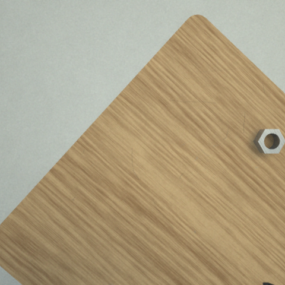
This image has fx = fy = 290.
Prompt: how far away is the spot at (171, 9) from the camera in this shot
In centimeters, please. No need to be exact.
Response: 23 cm

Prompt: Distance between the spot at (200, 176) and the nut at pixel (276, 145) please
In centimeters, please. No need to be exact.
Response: 7 cm

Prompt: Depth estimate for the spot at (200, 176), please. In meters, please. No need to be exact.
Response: 0.24 m

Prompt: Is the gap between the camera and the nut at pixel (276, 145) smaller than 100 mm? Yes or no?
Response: No

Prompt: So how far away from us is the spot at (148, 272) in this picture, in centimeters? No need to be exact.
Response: 24 cm

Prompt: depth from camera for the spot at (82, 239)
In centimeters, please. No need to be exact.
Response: 24 cm

